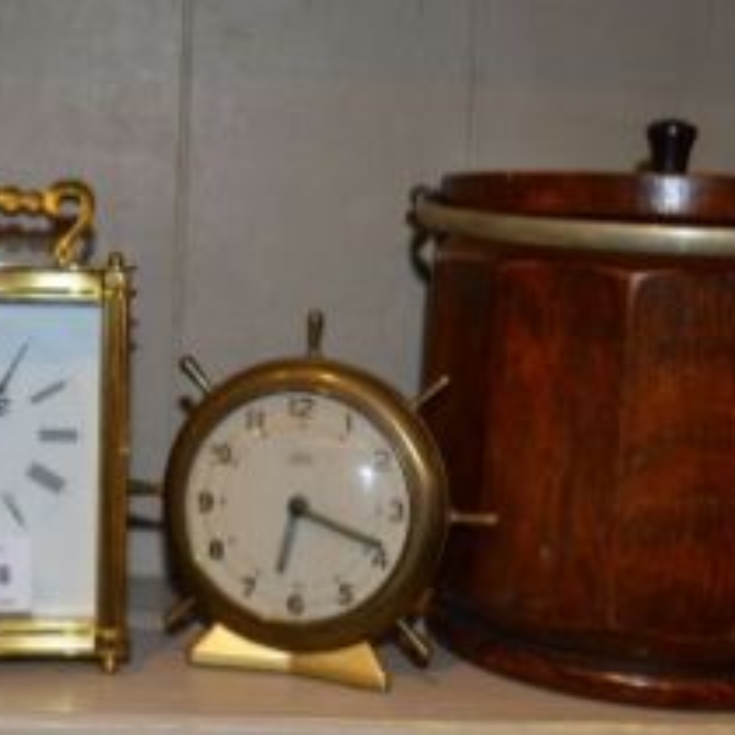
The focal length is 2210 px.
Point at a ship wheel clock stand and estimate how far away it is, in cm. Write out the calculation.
Position in the image: (306, 519)
Endpoints: (309, 316), (316, 677)
Span in the image = sqrt((316 - 309)^2 + (677 - 316)^2) = 361 px
True span: about 11.9 cm
Depth = focal length * true span / span in the image = 2210 * 11.9 / 361 = 72.9 cm
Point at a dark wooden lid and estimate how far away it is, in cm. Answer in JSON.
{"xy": [680, 197], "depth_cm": 68.5}
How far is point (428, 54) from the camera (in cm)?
83.3
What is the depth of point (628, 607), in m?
0.698
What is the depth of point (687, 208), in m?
0.685
